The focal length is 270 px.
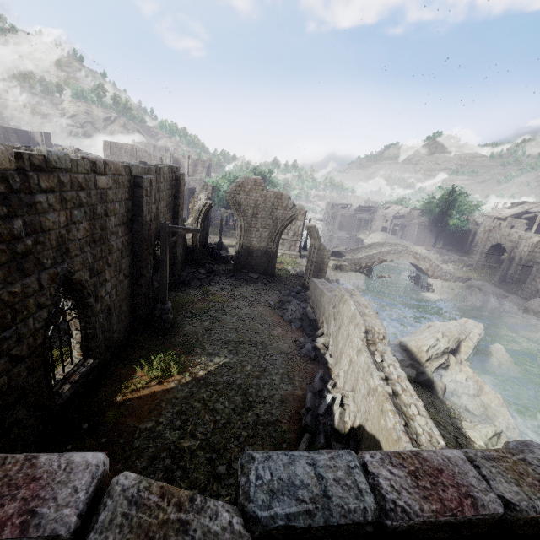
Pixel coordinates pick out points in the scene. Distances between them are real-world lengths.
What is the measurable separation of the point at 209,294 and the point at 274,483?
1613 centimetres

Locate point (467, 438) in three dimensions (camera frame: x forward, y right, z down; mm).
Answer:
(9625, 7053, 6001)

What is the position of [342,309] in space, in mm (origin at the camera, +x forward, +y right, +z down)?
(11328, 3027, 1646)

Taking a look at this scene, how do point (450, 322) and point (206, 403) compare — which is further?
point (450, 322)

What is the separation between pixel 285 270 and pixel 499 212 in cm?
4640

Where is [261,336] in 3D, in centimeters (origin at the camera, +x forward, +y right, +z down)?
(1264, -41, 310)

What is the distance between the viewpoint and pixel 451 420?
34.3ft

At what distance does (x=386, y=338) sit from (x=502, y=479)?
7.83 meters

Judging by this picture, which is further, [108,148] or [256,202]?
[108,148]

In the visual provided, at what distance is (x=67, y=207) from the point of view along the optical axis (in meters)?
6.45

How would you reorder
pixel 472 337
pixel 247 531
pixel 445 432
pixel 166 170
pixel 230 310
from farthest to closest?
pixel 472 337 → pixel 230 310 → pixel 166 170 → pixel 445 432 → pixel 247 531

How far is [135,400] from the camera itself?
26.2ft

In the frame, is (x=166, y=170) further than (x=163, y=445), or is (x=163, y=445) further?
(x=166, y=170)

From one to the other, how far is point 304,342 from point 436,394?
660 cm

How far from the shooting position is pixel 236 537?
0.96 m

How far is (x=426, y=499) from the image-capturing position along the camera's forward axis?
3.71 feet

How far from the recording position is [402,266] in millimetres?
49938

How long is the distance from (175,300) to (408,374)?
12.7 metres

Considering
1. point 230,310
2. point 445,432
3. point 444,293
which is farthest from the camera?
point 444,293

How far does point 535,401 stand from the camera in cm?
1620

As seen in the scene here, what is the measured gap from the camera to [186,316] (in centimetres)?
1353

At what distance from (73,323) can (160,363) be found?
322 centimetres

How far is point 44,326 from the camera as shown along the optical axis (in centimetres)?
600
